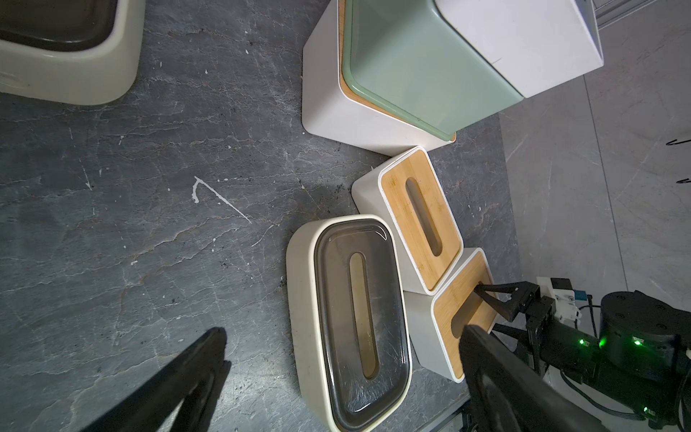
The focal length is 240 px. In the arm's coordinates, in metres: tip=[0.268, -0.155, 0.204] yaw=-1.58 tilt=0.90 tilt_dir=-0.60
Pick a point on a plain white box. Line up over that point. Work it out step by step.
Plain white box: at (536, 38)
Where the gripper would land: (239, 298)
Offset right in the image ≈ 0.160 m
Offset up in the image ≈ 0.197 m
Image right, in the arm's axes = (cos(yaw), sin(yaw)) = (cos(-1.58), sin(-1.58)) = (-0.009, -1.000)
Image up, in the arm's axes = (-sin(yaw), cos(yaw)) = (1.000, -0.009)
Move = offset right * image right + offset up * image up = 0.160 * (-0.009, -1.000) + 0.197 * (1.000, -0.009) = (0.196, -0.162) m
Target = tip + move = (0.268, -0.155) + (0.196, -0.162) = (0.464, -0.317) m
Distance to move = sqrt(0.196^2 + (-0.162)^2) = 0.254 m
Lined up to begin with (within 0.02 m)? 0.254 >= 0.02, so no
